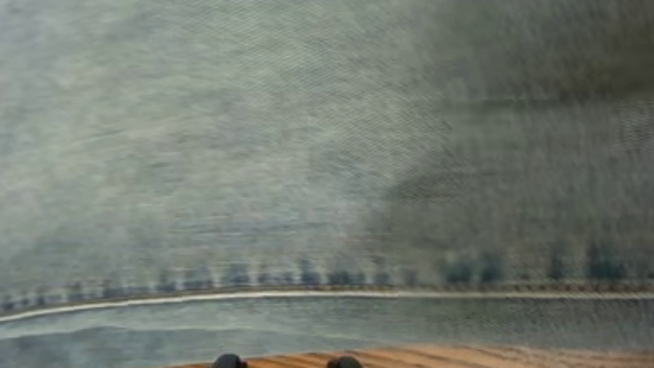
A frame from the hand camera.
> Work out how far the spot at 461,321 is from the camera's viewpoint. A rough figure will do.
16 cm
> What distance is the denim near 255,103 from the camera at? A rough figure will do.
16 cm
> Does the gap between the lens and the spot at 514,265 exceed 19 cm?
no
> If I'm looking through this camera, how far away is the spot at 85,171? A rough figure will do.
20 cm
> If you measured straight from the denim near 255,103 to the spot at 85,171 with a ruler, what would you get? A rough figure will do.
8 cm
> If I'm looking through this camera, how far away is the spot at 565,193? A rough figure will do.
14 cm
